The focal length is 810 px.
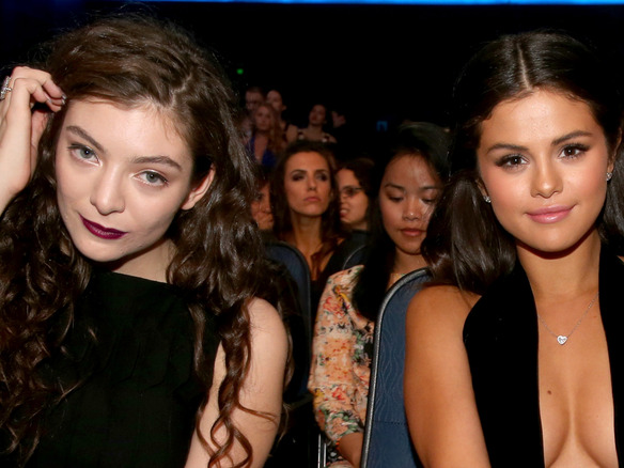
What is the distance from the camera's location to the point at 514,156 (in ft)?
5.75

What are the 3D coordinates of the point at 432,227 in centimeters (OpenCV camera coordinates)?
(31, -2, 205)

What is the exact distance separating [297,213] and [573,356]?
2743mm

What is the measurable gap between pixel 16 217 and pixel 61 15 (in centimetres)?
620

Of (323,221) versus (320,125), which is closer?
(323,221)

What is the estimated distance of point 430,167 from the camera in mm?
2924

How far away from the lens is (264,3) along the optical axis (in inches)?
296

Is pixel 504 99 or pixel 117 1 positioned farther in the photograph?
pixel 117 1

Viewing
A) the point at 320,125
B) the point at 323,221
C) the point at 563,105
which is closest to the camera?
the point at 563,105

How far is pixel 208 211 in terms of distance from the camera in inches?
72.8

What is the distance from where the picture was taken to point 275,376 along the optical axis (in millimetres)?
1818

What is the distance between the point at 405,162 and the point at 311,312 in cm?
86

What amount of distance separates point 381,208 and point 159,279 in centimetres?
127

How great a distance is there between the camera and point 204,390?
70.6 inches

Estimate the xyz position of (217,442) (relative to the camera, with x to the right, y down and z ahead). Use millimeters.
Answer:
(-205, 453, 1741)

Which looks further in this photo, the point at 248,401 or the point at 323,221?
the point at 323,221

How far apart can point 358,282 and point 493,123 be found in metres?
1.21

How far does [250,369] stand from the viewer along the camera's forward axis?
1.79m

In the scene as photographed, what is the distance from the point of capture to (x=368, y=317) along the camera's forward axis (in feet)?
9.20

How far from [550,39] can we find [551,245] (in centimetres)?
47

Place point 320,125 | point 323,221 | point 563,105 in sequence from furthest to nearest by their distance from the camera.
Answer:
1. point 320,125
2. point 323,221
3. point 563,105

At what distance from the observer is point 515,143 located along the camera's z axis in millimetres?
1725

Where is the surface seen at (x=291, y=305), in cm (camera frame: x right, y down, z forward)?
(-8, 26, 300)
